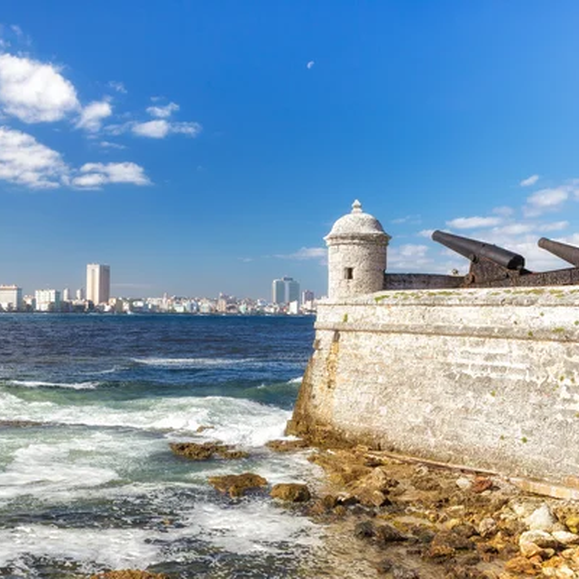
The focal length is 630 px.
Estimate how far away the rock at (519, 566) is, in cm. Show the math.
Opposite edges: (504, 566), (538, 568)
True size ≈ 40.5 cm
Size in pixels = sqrt((538 - 504)^2 + (568 - 566)^2) = 34 px
Depth = focal length * true size / size in pixels = 630 * 40.5 / 34 = 750.4 cm
